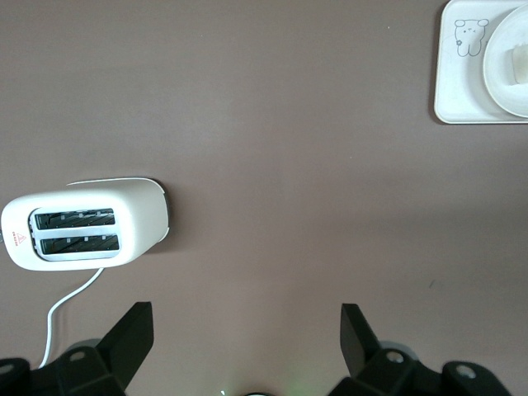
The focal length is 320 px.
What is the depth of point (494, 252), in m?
0.650
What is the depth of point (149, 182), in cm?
62.5
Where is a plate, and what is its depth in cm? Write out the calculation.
Position in the image: (508, 94)
Endpoints: (505, 18), (505, 110)
Apparent size = 110 - 18 = 92 px
Real size ≈ 15.6 cm
Depth = focal length · real size / apparent size = 320 · 15.6 / 92 = 54.3 cm
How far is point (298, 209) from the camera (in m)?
0.646
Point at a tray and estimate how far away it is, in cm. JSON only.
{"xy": [463, 99], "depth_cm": 59.5}
